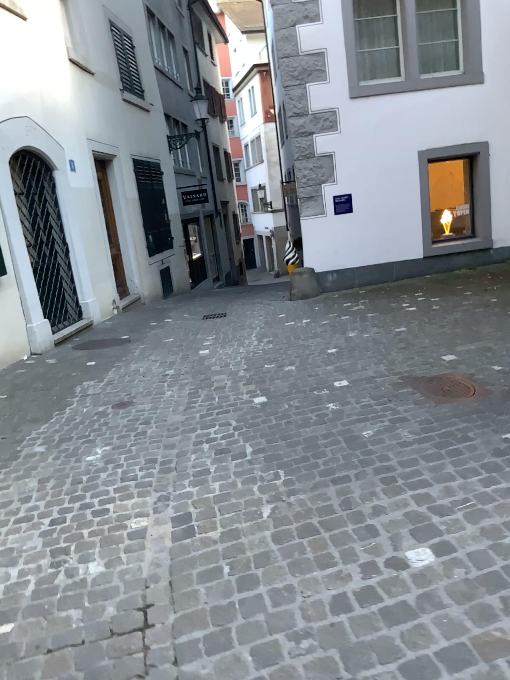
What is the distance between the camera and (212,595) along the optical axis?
6.62 ft

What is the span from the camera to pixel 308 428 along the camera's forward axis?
3346 millimetres

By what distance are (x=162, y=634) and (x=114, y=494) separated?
111cm

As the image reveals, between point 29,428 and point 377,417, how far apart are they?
2.46 meters

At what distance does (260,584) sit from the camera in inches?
79.6

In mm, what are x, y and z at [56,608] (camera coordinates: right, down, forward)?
(-718, 1000, 2057)

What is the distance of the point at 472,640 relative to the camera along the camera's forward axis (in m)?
1.61

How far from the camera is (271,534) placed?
2330 millimetres

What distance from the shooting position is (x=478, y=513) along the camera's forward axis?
7.19 ft

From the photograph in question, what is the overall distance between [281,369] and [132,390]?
1247 millimetres

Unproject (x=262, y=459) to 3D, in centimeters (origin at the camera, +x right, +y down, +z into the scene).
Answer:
(5, 68, 304)

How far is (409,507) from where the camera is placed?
2324 millimetres

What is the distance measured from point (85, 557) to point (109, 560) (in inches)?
4.5

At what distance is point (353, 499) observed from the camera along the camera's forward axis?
247 cm

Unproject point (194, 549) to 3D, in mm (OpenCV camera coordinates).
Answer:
(-244, 887, 2314)

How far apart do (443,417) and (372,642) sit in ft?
5.56

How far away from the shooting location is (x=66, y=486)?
10.0 feet

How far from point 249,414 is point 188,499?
3.55ft
